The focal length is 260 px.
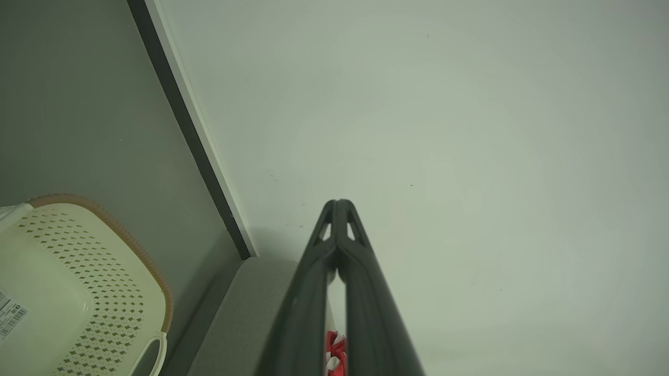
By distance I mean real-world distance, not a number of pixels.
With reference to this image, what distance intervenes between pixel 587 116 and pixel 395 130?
0.368 metres

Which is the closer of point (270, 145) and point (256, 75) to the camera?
point (256, 75)

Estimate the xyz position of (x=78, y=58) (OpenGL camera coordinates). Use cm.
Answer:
(-43.1, 23.7, -39.5)

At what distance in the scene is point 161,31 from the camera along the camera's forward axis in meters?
0.492

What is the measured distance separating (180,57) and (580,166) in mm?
884

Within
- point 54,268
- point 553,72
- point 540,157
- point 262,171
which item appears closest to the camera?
point 54,268

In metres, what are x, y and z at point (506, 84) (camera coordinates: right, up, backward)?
(0.319, 0.215, -0.461)

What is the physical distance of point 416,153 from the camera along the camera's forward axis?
559 mm

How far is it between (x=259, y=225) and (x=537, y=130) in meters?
0.733

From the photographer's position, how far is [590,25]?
15.33 inches

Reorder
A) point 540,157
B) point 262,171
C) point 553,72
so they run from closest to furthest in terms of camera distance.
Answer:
1. point 553,72
2. point 540,157
3. point 262,171

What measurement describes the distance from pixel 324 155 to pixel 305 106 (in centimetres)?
12.1

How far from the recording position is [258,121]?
59.7 cm

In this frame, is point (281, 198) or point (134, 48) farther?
point (281, 198)

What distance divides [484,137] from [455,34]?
0.203 meters

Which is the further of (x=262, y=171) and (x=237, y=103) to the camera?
(x=262, y=171)

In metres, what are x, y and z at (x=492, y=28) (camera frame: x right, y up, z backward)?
(0.270, 0.294, -0.420)

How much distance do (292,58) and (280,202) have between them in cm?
37.2

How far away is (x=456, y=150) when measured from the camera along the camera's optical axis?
0.538m

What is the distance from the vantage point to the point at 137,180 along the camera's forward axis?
504 mm

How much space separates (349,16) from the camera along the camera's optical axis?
18.51 inches

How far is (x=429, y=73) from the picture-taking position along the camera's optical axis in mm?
482

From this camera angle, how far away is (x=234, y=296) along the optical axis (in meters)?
0.650
